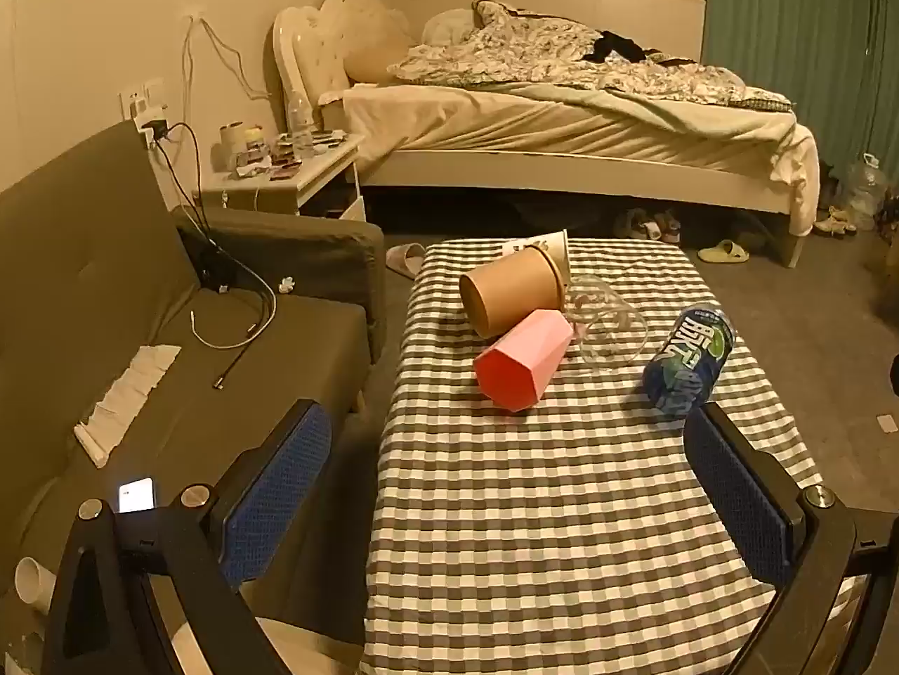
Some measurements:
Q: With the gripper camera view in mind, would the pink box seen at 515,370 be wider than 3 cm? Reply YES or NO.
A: YES
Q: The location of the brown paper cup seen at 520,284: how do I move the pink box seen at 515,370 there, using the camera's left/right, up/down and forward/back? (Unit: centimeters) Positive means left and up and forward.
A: [-0.6, +7.2, +7.5]
